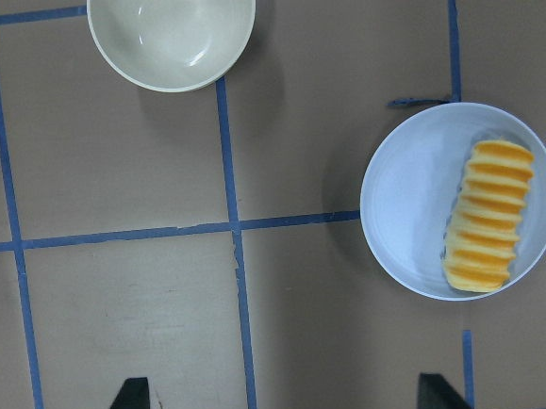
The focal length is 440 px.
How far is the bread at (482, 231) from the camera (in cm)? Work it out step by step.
Real span ≈ 15.4 cm
Endpoints: (470, 290), (503, 140)
Span in pixels = √((503 − 470)² + (290 − 140)²) = 154 px
Depth = focal length × real span / span in pixels = 440 × 15.4 / 154 = 44.0 cm
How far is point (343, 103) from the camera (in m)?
0.461
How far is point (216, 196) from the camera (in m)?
0.473
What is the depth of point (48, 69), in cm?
46.6
